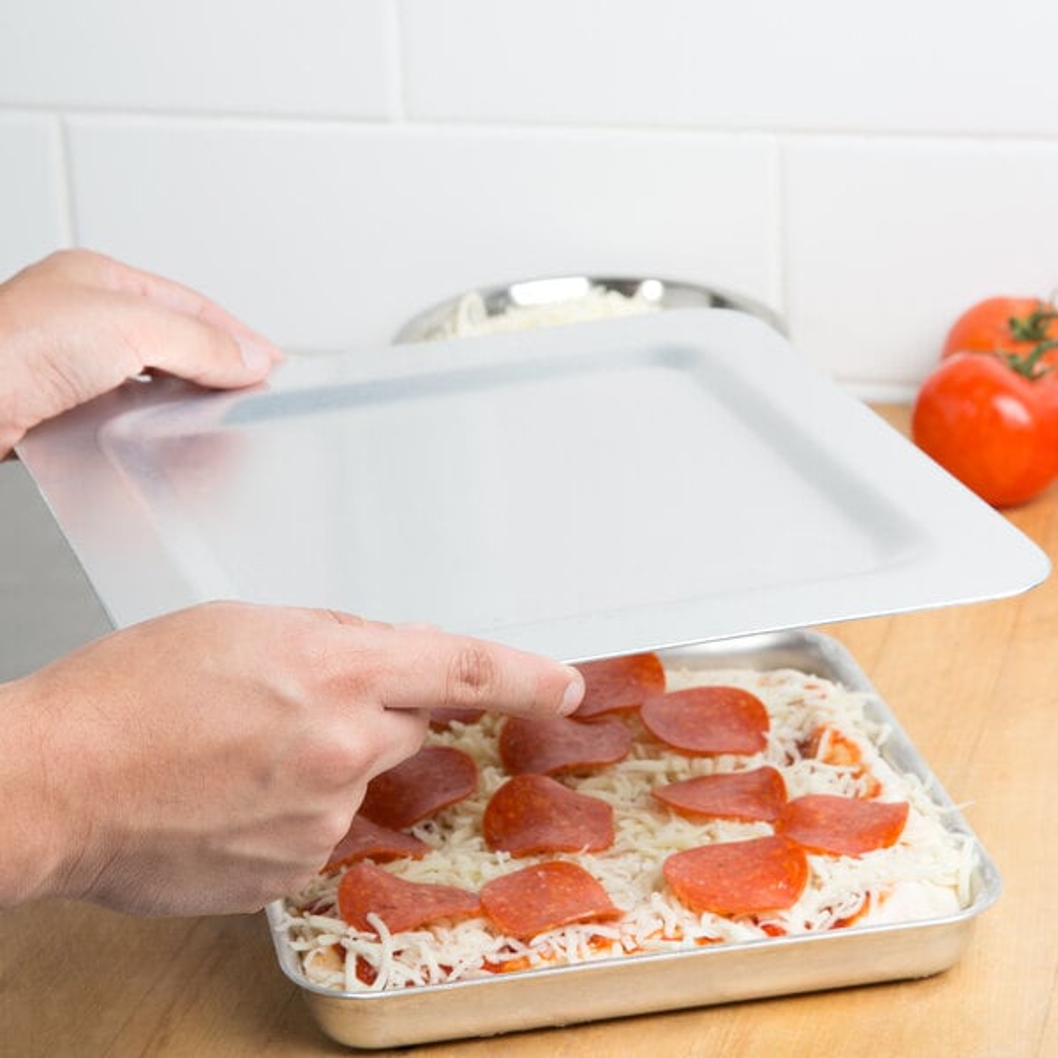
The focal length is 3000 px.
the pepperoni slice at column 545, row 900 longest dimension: 4 centimetres
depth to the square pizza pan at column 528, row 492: 108 centimetres
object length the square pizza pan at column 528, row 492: 37 centimetres
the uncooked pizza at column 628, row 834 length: 23 centimetres
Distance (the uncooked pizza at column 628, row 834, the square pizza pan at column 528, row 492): 13 centimetres
